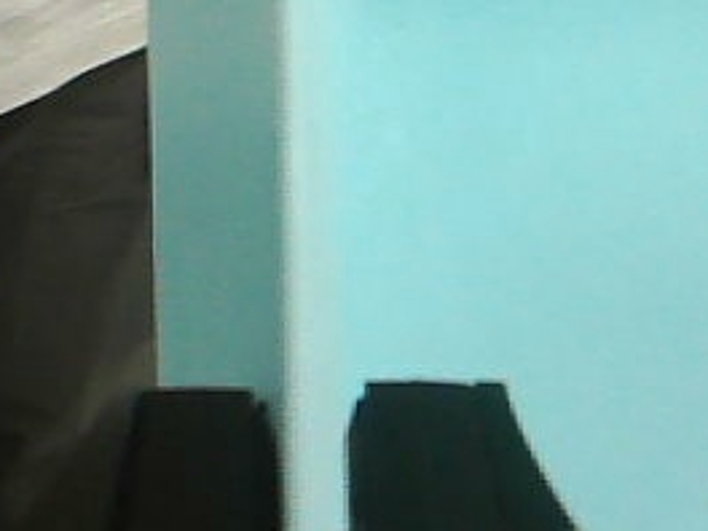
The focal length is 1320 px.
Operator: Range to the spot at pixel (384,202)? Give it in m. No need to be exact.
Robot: 0.23 m.
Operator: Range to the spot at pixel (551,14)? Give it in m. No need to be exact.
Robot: 0.23 m.
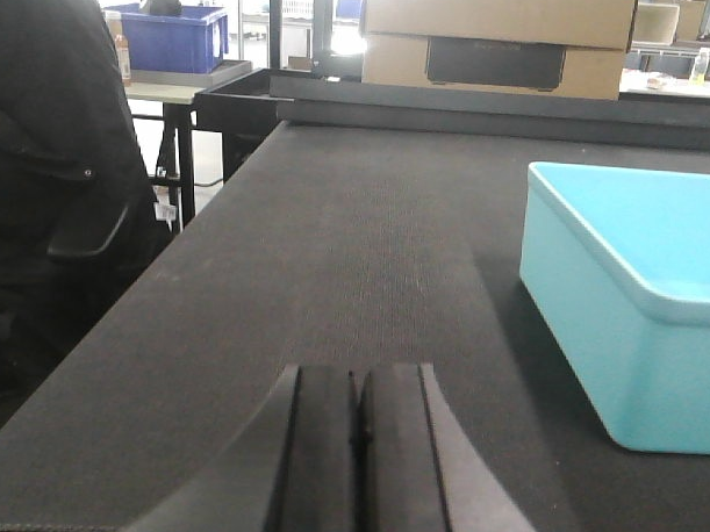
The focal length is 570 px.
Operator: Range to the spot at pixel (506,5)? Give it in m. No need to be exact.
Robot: 0.98 m.
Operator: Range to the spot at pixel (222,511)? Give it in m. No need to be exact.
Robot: 0.07 m.
